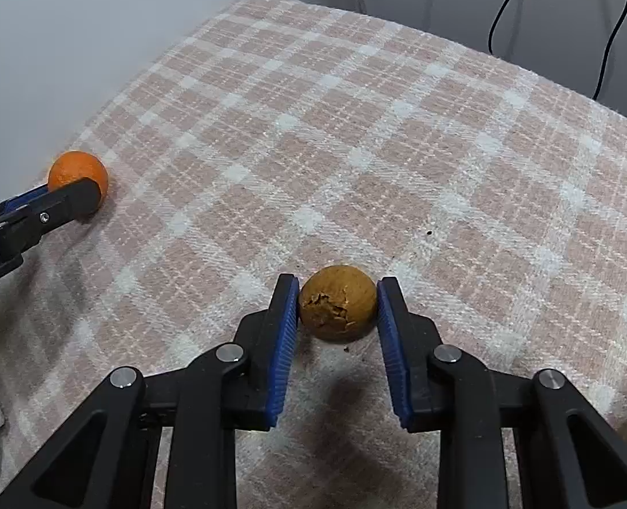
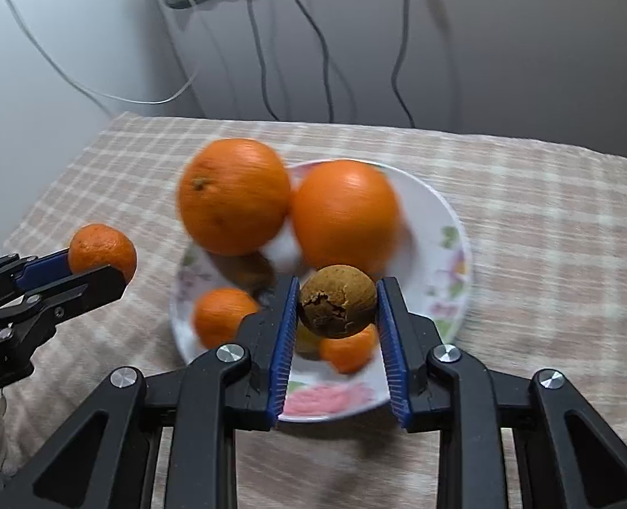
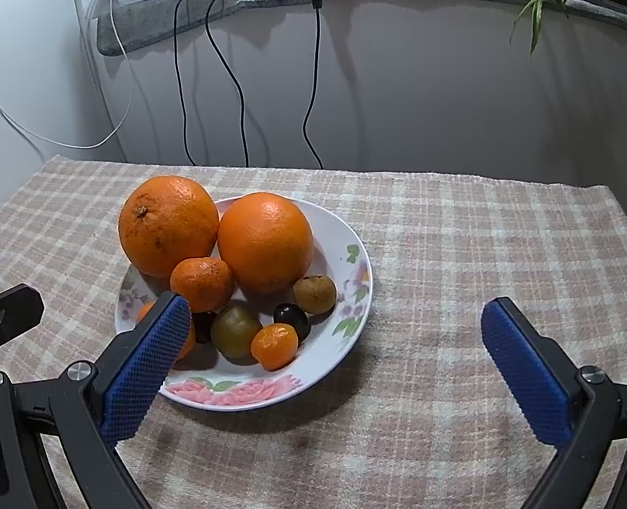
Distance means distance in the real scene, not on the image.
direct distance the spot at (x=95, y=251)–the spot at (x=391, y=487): 321 mm
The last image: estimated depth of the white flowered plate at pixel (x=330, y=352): 192 mm
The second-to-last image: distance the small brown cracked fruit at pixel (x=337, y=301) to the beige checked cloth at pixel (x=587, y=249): 196 mm
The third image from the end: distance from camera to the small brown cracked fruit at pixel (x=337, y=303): 110 mm
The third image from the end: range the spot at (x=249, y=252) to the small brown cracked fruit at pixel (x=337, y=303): 57 mm
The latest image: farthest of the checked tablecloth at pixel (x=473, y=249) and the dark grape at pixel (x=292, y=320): the checked tablecloth
